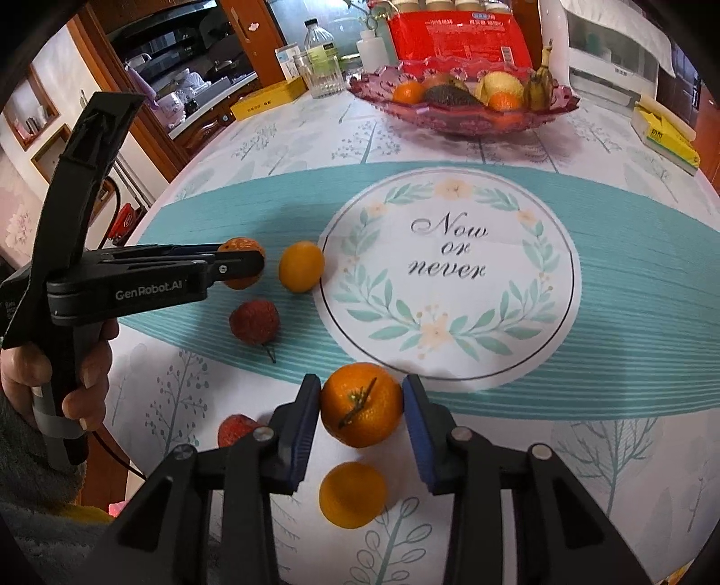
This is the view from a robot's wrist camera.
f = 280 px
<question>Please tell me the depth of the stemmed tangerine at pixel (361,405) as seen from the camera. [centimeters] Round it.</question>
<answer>10</answer>
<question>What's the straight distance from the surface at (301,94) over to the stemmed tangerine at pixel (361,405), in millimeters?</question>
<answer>724</answer>
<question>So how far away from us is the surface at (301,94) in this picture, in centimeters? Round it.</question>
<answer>52</answer>
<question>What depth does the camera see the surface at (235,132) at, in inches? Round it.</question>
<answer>19</answer>
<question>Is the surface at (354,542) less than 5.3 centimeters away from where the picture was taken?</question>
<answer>No</answer>
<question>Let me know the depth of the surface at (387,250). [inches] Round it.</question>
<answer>8</answer>
